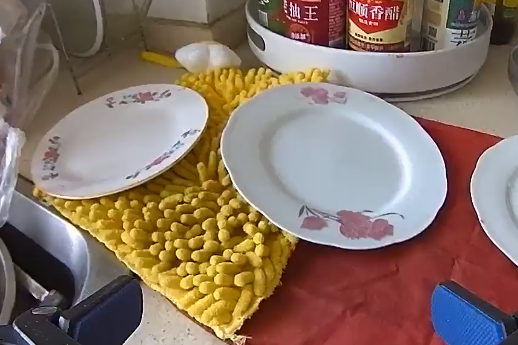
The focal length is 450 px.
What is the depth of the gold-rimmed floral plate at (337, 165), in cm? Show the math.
Actual span: about 17.3 cm
Edge pixels: (222, 143), (446, 188)
Apparent span = sqrt((446 - 222)^2 + (188 - 143)^2) = 228 px
Distance from the camera = focal length * actual span / apparent span = 450 * 17.3 / 228 = 34.1 cm
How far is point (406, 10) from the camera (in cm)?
38.9
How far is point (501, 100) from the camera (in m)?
0.445
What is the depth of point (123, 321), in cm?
12.2
